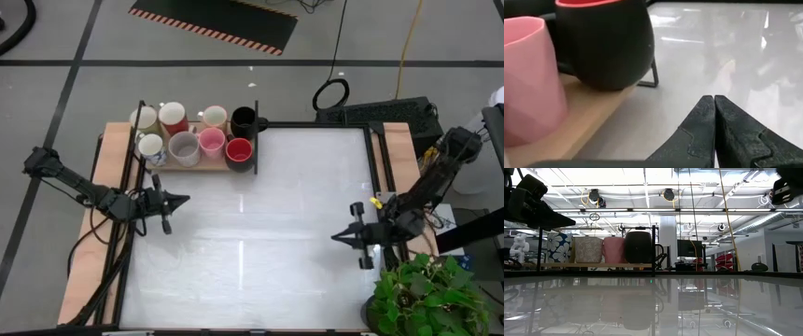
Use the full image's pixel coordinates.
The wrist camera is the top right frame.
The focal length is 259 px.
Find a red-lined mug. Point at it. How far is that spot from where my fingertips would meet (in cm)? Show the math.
Where the fingertips would meet: at (712, 110), depth ≈ 11.0 cm
Red-lined mug: at (603, 35), depth ≈ 25.2 cm
Forward = object depth - fingertip depth = 25.2 - 11.0 = 14.2 cm
Right of the fingertips ≈ -9.4 cm
Down from the fingertips ≈ -4.9 cm
Total distance = √(forward² + right² + down²) = √(14.2² + (-9.4)² + (-4.9)²) = 17.7 cm
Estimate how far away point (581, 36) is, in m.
0.251
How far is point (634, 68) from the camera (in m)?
0.286
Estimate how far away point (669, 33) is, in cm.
56.7
